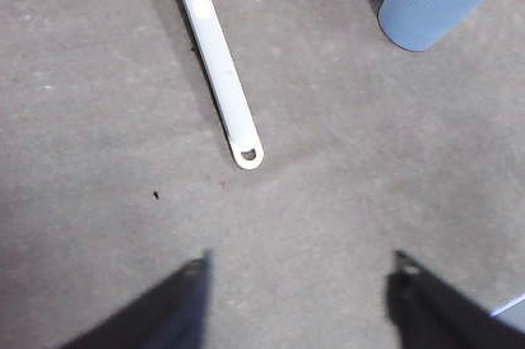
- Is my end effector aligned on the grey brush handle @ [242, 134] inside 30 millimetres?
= No
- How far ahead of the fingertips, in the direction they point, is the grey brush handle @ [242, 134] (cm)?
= 25.3
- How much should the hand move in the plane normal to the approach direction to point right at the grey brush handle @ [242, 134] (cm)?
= left 3.9, down 4.8
